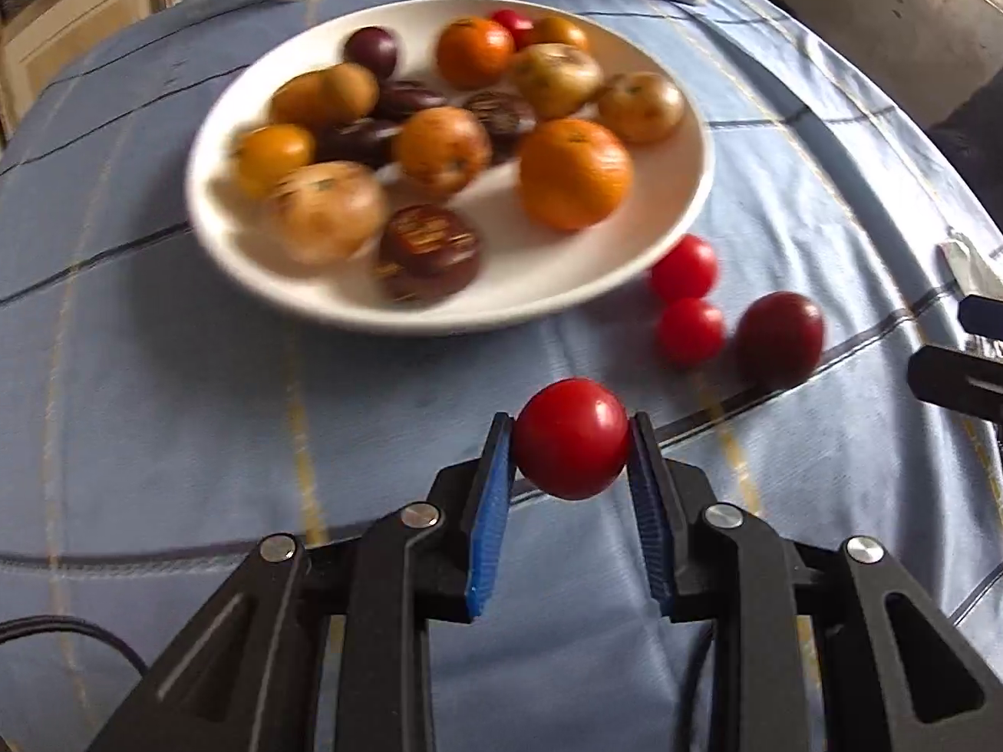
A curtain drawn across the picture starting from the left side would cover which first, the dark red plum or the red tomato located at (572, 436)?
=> the red tomato
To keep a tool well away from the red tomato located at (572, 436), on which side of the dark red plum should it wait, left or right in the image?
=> right
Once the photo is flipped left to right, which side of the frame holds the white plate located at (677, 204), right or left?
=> left
